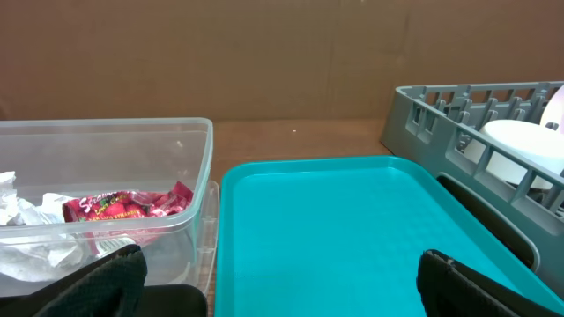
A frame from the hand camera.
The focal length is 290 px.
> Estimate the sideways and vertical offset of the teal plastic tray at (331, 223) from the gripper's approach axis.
Move the gripper 0.060 metres right and 0.152 metres down.
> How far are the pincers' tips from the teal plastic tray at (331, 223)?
I estimate 0.265 metres.
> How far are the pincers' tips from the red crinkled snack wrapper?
I estimate 0.264 metres.
